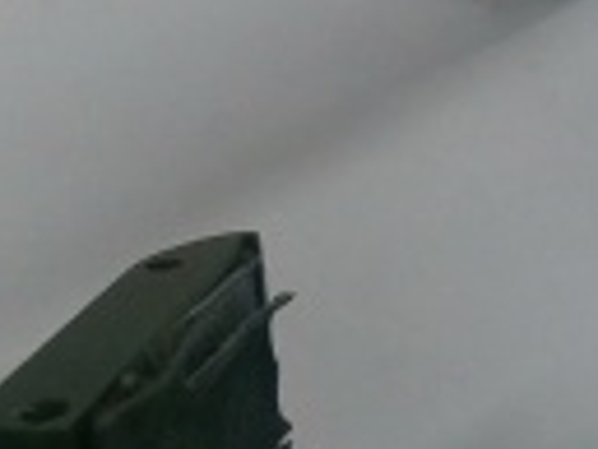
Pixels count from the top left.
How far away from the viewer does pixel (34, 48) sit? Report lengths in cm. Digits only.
18.3
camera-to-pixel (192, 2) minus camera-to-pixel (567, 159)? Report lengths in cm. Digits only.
2.8
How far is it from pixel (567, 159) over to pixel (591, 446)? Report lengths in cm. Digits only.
4.9
